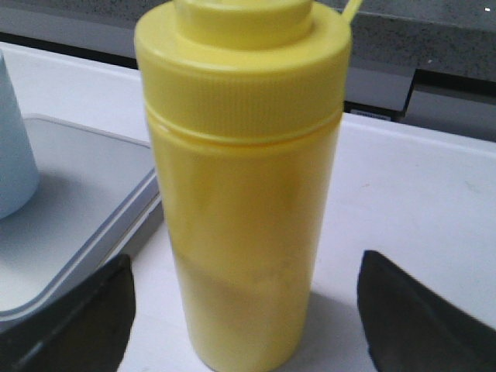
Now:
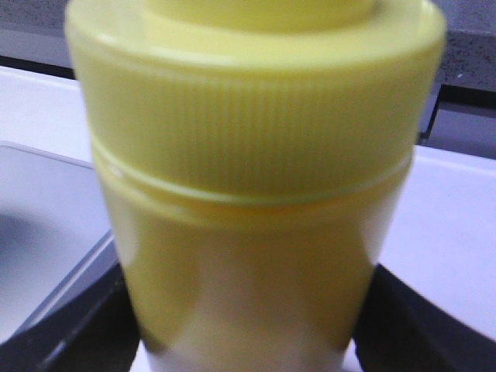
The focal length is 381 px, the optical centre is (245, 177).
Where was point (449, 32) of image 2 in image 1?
[421, 23]
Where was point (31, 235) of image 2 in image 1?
[72, 191]
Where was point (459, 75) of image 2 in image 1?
[429, 61]
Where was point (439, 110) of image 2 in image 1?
[414, 91]
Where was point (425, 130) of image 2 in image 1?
[401, 109]
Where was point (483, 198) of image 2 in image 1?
[446, 167]
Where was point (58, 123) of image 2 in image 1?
[77, 101]
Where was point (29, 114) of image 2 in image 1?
[49, 93]
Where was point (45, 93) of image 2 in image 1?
[62, 74]
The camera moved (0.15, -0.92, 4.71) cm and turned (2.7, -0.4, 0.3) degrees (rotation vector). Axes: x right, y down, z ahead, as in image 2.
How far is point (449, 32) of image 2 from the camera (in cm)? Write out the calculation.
Same point in image 1: (421, 23)
Lens distortion: small
Without the rotation = (421, 23) rotated by (-2.7, 0.4, -0.3) degrees = (420, 42)
Shift in x = 420 - 449 = -29 px
Pixels from centre = 420 - 245 = 175 px
Depth = (focal length * move right - pixels from centre * move ahead) / shift = (381 * 0.15 - 175 * 4.71) / (-29) = (57.15 - 824.25) / (-29) = -767.1 / (-29) = 26.5 cm
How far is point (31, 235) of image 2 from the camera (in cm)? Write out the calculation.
Same point in image 1: (72, 191)
Lens distortion: small
Without the rotation = (72, 191) rotated by (-2.7, 0.4, -0.3) degrees = (75, 210)
Shift in x = 75 - 31 = 44 px
Pixels from centre = 75 - 245 = -170 px
Depth = (focal length * move right - pixels from centre * move ahead) / shift = (381 * 0.15 - (-170) * 4.71) / 44 = (57.15 - (-800.7)) / 44 = 857.85 / 44 = 19.5 cm
